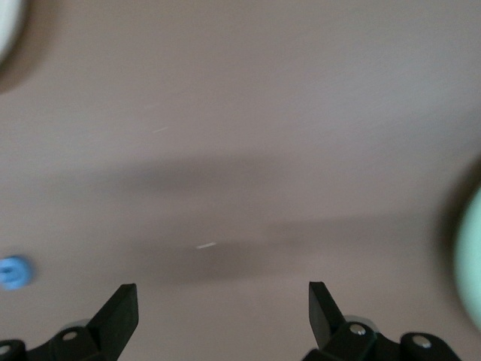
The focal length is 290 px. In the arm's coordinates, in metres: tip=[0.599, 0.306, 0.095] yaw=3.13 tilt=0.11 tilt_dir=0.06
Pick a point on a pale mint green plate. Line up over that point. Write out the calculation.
Pale mint green plate: at (468, 242)
Where the gripper would land: (241, 234)
Error right in the picture: about 0.181 m
Error up in the picture: about 0.002 m
Picture right, in the arm's axes = (cos(yaw), sin(yaw)) = (cos(3.13), sin(3.13)) = (-1.000, 0.012)
Picture up, in the arm's axes = (-sin(yaw), cos(yaw)) = (-0.012, -1.000)
Move = error right * picture right + error up * picture up = 0.181 * (-1.000, 0.012) + 0.002 * (-0.012, -1.000) = (-0.181, 0.000) m
New position = tip + move = (0.599, 0.306) + (-0.181, 0.000) = (0.418, 0.306) m
Length of the move = sqrt((-0.181)^2 + 0.000^2) = 0.181 m
Lined up before moving (within 0.02 m)? 0.181 >= 0.02, so no
